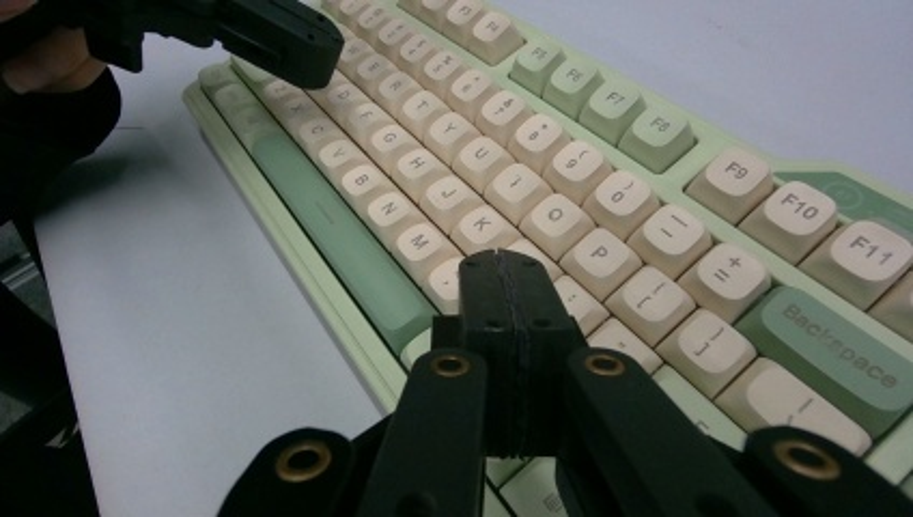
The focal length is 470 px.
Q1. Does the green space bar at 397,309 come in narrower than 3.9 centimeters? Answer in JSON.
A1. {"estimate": true}

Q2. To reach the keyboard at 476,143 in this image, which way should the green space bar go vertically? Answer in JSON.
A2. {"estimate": "up"}

